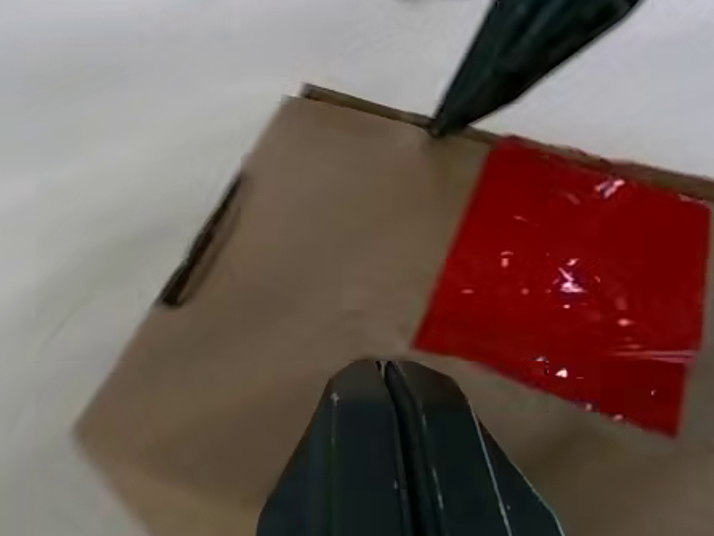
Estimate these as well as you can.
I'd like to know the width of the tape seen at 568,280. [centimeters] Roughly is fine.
roughly 4 cm

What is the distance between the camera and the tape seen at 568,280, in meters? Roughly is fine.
roughly 0.11 m

